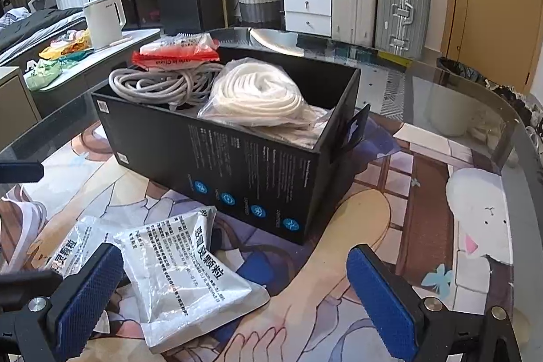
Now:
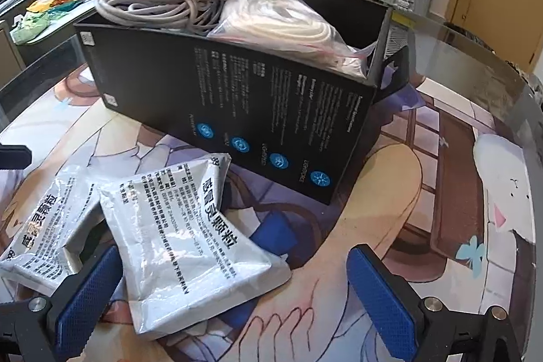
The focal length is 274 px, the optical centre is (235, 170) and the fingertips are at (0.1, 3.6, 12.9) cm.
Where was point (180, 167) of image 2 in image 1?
[176, 218]
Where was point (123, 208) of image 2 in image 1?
[133, 252]
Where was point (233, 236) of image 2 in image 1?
[220, 269]
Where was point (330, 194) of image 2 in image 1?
[301, 237]
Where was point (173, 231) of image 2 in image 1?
[174, 268]
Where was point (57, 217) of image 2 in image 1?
[77, 258]
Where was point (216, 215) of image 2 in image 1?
[206, 254]
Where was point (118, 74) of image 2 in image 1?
[129, 139]
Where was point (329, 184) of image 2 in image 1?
[299, 228]
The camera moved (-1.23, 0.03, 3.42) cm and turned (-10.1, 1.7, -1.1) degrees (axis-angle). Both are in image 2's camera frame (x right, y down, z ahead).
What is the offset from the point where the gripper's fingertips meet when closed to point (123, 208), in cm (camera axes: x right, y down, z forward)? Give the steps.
Match in image 1: (133, 252)
Lens distortion: too large to triangulate
Depth ≈ 11.5 cm
Right of the camera ≈ -5.0 cm
Down from the camera ≈ 1.7 cm
From the fingertips = (right, down, depth) - fingertips = (-5.0, 1.7, 11.5) - (0.1, 3.6, 12.9) = (-5.1, -1.9, -1.4) cm
Is that point where the fingertips would close? no
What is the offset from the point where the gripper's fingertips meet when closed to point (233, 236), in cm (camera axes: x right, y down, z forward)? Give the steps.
Match in image 1: (220, 269)
Lens distortion: small
With the camera's turn undone = (220, 269) rotated by (10.1, -1.7, 1.1) degrees = (211, 217)
Disparity in x = 211 - 233 = -22 px
Pixels from centre = 211 - 235 = -24 px
Depth = (focal length * move right - pixels from centre * move ahead) / disparity = (274 * (-1.23) - (-24) * 3.42) / (-22) = (-337.02 - (-82.08)) / (-22) = -254.94 / (-22) = 11.6 cm
Right of the camera = (x - centre x) * depth / focal length = (233 - 235) * 11.6 / 274 = -0.1 cm
Down from the camera = (y - centre y) * depth / focal length = (236 - 170) * 11.6 / 274 = 2.8 cm
From the fingertips = (right, down, depth) - fingertips = (-0.1, 2.8, 11.6) - (0.1, 3.6, 12.9) = (-0.2, -0.8, -1.3) cm
Is that point where the fingertips would close? maybe
